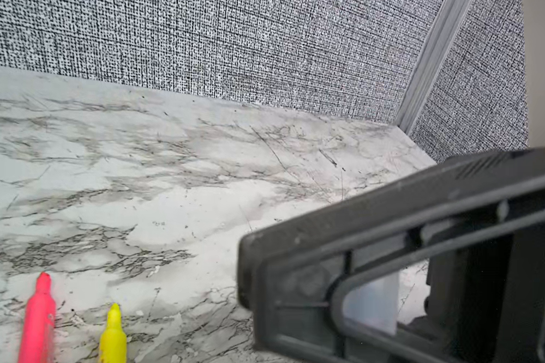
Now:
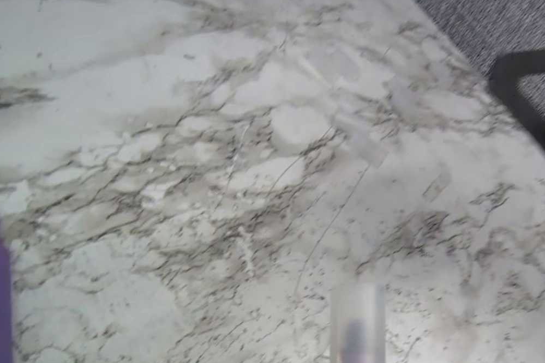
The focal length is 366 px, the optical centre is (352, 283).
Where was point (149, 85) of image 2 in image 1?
hidden
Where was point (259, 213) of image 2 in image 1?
hidden
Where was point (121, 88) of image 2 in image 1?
[234, 245]
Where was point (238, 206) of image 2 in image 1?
hidden
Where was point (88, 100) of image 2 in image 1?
[214, 255]
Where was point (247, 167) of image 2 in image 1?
hidden
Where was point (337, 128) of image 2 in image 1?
hidden
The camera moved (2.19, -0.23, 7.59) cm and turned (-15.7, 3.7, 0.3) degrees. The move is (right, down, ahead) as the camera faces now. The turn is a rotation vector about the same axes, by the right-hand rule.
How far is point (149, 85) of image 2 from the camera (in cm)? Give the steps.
Same point in image 1: hidden, so can't triangulate
Depth ≈ 26.5 cm
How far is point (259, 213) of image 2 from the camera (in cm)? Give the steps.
Same point in image 1: hidden, so can't triangulate
Depth ≈ 25.1 cm
